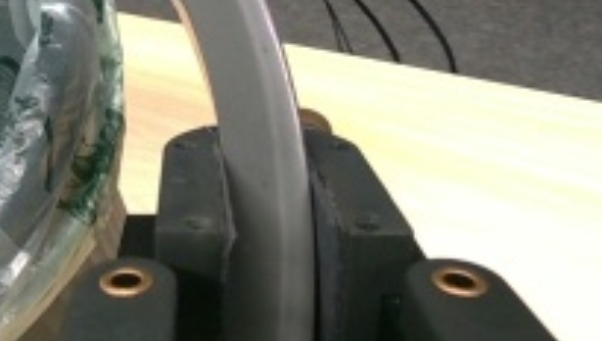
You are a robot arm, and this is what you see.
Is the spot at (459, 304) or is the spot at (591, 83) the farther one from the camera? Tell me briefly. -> The spot at (591, 83).
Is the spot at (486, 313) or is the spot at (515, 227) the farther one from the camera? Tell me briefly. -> The spot at (515, 227).
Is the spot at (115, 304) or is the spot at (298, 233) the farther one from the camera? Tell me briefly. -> The spot at (298, 233).
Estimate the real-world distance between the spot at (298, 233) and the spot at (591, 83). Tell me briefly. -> That's roughly 132.7 cm.
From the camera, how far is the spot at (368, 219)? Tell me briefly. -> Around 8.1 cm.
